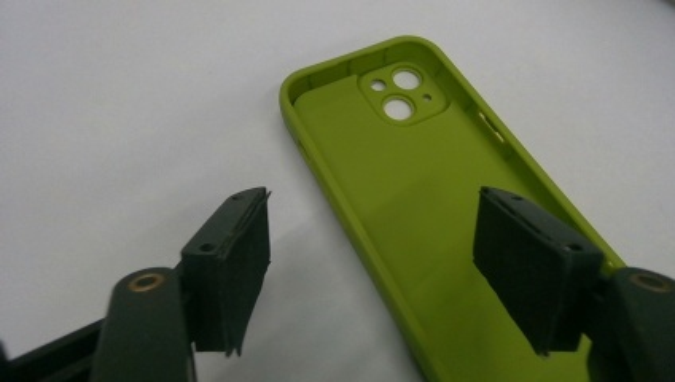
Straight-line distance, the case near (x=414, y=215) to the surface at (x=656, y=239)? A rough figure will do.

roughly 9 cm

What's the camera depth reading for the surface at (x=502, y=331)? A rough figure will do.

roughly 11 cm

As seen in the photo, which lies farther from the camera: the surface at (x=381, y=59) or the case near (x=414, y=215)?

the surface at (x=381, y=59)

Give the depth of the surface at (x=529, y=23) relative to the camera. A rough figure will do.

roughly 18 cm

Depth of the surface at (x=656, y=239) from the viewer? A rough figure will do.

roughly 13 cm

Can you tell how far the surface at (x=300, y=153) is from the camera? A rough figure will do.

roughly 14 cm

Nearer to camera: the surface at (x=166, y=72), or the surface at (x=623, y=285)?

the surface at (x=623, y=285)

